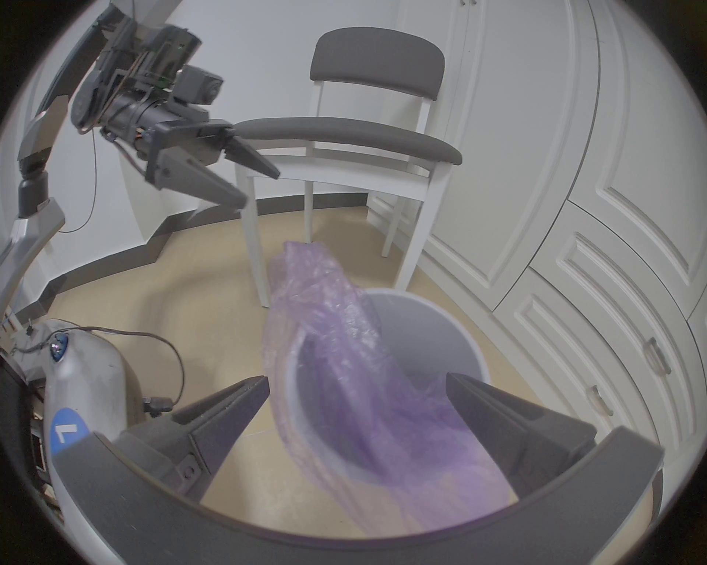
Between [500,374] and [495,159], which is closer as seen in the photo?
[495,159]

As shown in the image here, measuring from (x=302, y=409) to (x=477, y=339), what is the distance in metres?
0.576

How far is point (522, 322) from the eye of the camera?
1.329 ft

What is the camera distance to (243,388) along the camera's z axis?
0.070m

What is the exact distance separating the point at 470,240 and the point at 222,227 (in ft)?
3.551

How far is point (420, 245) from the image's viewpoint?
12.98 inches

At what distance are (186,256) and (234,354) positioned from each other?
0.551m

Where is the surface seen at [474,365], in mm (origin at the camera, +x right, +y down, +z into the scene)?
(151, 102, 202)

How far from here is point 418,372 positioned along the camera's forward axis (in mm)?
304

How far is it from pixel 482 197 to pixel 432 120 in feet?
1.073

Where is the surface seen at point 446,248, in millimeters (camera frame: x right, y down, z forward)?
(318, -117, 609)

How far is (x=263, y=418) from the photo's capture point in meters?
0.303

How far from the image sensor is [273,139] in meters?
0.230

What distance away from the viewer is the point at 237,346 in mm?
409

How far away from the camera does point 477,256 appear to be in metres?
0.504

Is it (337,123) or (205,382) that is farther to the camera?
(205,382)

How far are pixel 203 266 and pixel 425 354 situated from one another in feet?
2.533

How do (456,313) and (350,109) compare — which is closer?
(456,313)

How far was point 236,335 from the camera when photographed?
430mm

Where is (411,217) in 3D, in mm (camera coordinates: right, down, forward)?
(232, -262, 729)

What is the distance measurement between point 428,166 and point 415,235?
119 mm

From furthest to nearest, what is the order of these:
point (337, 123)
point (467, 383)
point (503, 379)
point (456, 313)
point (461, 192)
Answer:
point (456, 313) → point (461, 192) → point (503, 379) → point (337, 123) → point (467, 383)

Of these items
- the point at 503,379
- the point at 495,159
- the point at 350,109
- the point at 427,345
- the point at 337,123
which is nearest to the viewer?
the point at 337,123
